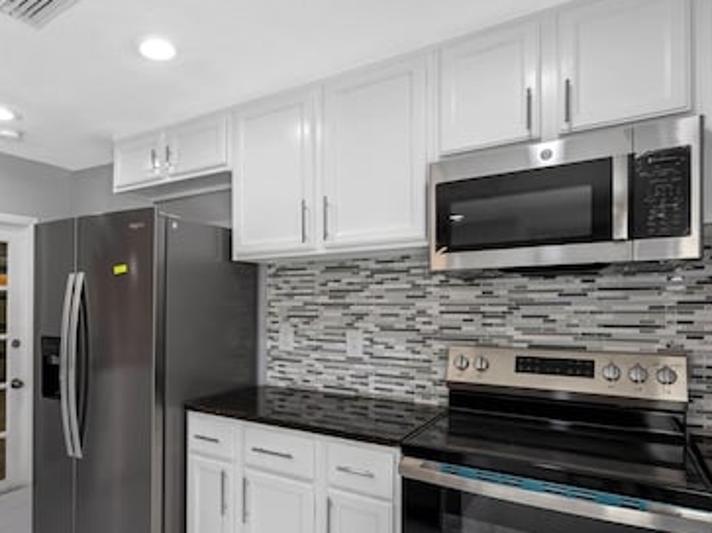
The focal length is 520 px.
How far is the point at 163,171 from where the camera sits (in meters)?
2.75

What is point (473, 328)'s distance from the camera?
2339 millimetres

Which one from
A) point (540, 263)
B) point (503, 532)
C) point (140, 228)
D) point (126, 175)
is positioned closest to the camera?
point (503, 532)

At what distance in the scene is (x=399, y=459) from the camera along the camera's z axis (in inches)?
69.7

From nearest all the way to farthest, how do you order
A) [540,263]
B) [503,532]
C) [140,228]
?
1. [503,532]
2. [540,263]
3. [140,228]

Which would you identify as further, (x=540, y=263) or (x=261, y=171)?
(x=261, y=171)

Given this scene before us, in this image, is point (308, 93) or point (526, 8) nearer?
point (526, 8)

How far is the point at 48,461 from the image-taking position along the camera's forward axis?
243 centimetres

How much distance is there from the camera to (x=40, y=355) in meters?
2.45

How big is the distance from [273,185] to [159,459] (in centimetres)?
134

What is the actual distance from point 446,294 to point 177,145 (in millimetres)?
1575

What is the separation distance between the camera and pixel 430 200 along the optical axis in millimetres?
2054

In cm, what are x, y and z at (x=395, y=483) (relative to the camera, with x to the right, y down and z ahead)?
(12, 74, 178)

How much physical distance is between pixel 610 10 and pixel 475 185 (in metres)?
0.65

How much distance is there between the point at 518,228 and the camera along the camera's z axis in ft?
6.23

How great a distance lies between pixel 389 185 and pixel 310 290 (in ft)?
2.67

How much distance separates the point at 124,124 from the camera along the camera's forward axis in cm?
280

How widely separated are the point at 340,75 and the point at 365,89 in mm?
146

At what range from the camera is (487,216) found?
194 centimetres

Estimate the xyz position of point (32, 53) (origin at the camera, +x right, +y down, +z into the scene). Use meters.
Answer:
(-1.35, -0.89, 2.02)

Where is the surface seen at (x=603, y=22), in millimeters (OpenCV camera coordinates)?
(757, -771, 1898)

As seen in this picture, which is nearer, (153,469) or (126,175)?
(153,469)

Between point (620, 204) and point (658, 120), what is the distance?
280 millimetres
